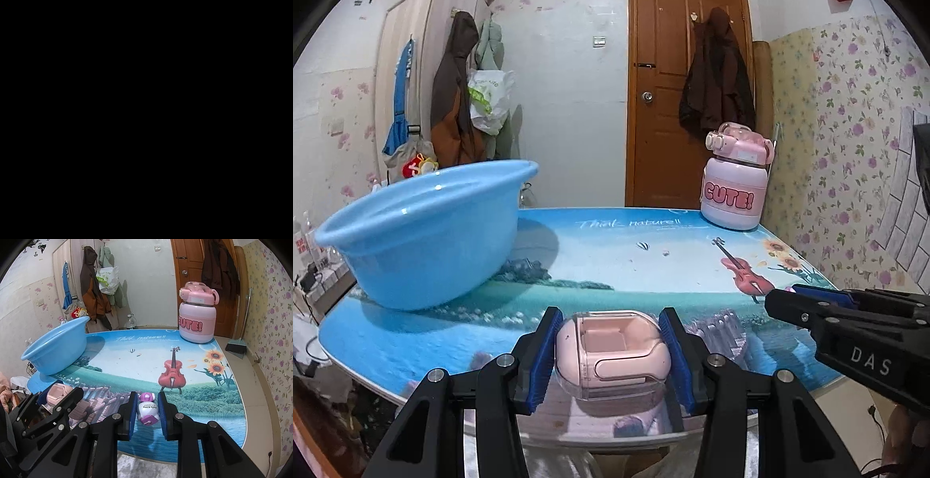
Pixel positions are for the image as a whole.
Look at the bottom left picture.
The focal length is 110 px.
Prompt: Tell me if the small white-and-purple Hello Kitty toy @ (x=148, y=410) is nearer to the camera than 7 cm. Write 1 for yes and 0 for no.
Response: 0

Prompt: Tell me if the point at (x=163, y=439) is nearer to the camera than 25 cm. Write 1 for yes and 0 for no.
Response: 1

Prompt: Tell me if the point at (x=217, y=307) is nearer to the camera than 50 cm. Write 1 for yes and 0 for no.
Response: 0

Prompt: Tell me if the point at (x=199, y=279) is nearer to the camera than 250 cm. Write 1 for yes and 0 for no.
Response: 1

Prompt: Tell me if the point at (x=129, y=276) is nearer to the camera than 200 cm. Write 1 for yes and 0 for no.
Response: 1

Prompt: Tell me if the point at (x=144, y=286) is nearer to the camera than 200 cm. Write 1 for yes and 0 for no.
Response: 1

